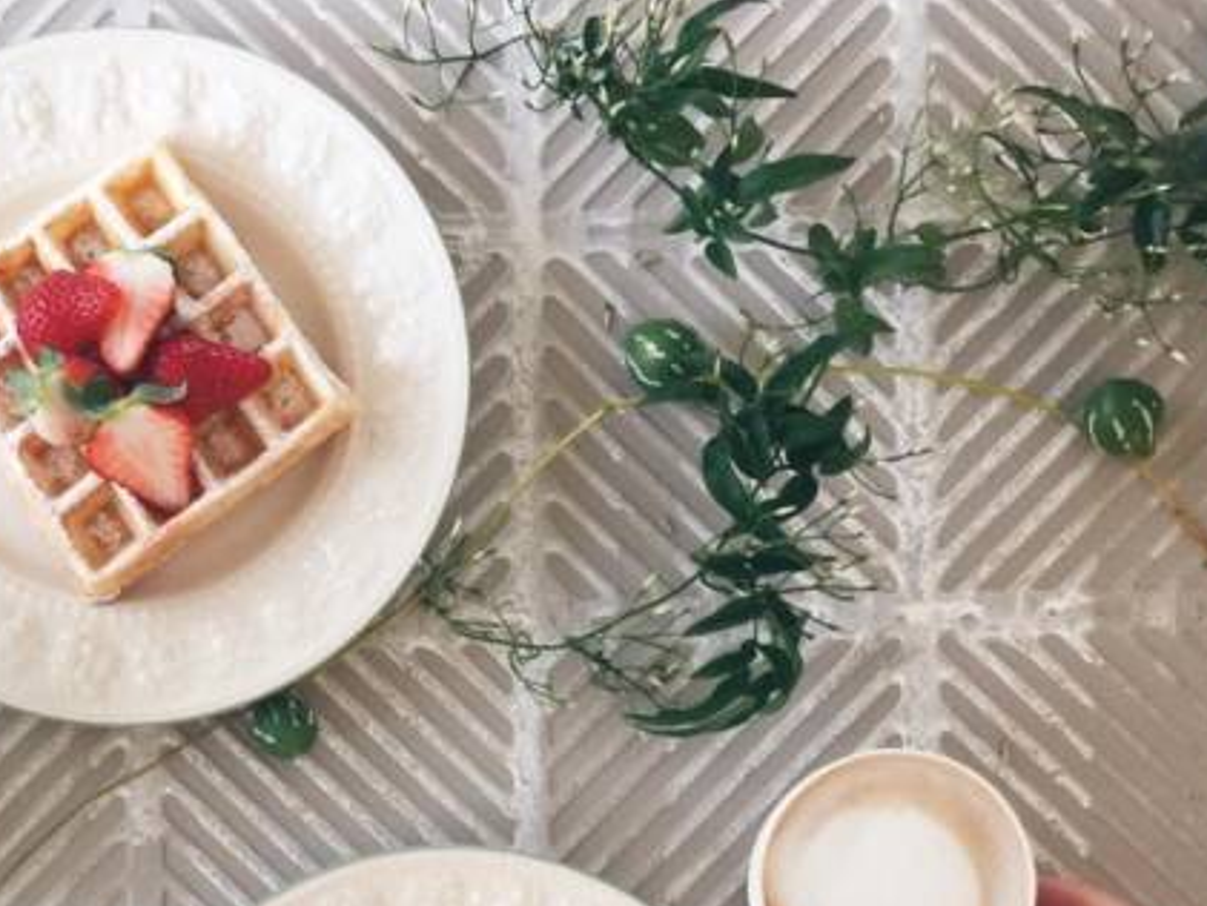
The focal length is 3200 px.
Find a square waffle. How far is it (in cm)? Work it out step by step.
Location: (202, 305)
Opposite edges: (41, 219), (225, 511)
Size in the image = sqrt((225 - 41)^2 + (511 - 219)^2) = 345 px
Real size: about 10.3 cm
Distance = focal length * real size / size in the image = 3200 * 10.3 / 345 = 95.5 cm
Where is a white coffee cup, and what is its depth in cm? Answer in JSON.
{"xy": [901, 890], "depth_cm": 95.2}
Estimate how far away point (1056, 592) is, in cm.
100.9
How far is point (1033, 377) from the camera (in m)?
1.012
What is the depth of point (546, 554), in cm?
100.6
